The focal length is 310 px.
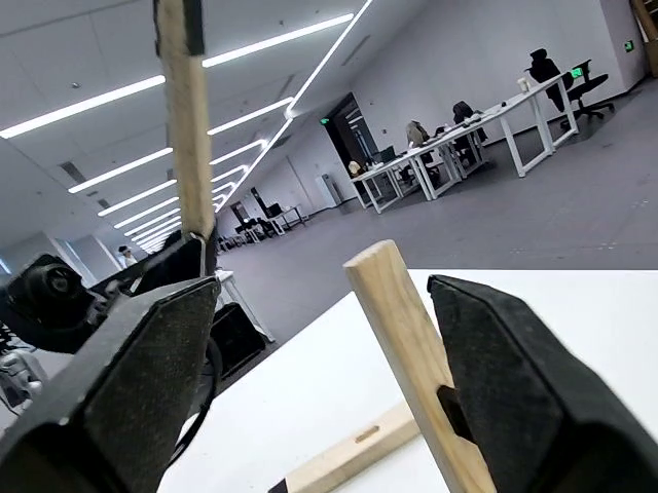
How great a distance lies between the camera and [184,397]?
7.7cm

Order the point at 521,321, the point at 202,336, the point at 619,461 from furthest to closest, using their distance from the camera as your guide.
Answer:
the point at 202,336, the point at 521,321, the point at 619,461

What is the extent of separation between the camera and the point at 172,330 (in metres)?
0.072

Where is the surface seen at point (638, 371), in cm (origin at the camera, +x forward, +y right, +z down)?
(28.1, 28.6, 9.6)

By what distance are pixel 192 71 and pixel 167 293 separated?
9.0 cm

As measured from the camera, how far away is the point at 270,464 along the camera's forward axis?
421mm

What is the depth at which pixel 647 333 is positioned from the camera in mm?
309

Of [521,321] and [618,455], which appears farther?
[521,321]

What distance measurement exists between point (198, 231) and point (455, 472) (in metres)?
0.154

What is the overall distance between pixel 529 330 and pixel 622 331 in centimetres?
38.4

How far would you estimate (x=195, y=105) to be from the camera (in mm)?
121

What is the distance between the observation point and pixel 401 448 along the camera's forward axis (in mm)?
338

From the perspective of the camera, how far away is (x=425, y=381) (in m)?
0.121

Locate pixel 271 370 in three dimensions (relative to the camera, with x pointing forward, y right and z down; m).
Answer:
(0.666, -0.115, 0.223)

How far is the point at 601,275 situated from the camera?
1.342ft

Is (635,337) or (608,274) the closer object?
(635,337)

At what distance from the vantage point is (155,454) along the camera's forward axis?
6.5 centimetres

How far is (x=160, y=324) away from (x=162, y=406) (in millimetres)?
18

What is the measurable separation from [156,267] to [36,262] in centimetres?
8.3

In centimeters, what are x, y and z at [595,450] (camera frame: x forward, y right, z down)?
(4.4, 3.9, 2.7)

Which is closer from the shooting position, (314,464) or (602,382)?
(602,382)

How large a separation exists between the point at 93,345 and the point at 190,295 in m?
0.025

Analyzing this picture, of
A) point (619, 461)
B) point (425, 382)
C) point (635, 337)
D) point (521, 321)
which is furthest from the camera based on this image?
point (635, 337)
